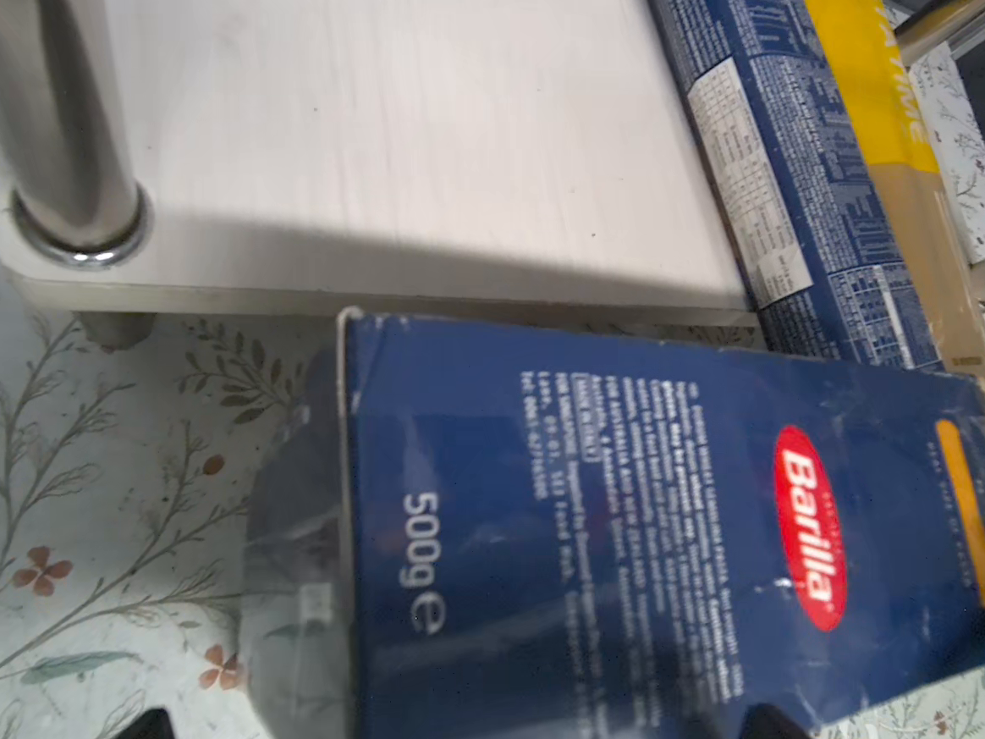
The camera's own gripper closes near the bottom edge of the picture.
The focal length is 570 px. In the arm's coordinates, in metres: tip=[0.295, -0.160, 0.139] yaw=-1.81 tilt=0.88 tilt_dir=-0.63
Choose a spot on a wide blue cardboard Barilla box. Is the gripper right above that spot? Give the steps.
Wide blue cardboard Barilla box: pixel (583, 542)
Going straight down, the gripper lands at: (456, 734)
Offset right in the picture ~ 0.015 m
Offset up in the picture ~ 0.028 m
Picture right, in the arm's axes = (cos(yaw), sin(yaw)) = (cos(-1.81), sin(-1.81)) = (-0.237, -0.972)
Picture up, in the arm's axes = (-sin(yaw), cos(yaw)) = (0.972, -0.237)
Move = offset right * picture right + offset up * picture up = 0.015 * (-0.237, -0.972) + 0.028 * (0.972, -0.237) = (0.024, -0.021) m
Goal = tip + move = (0.295, -0.160) + (0.024, -0.021) = (0.319, -0.181) m
Distance to move = sqrt(0.024**2 + (-0.021)**2) = 0.032 m
Lined up (within 0.02 m)? 0.032 >= 0.02, so no
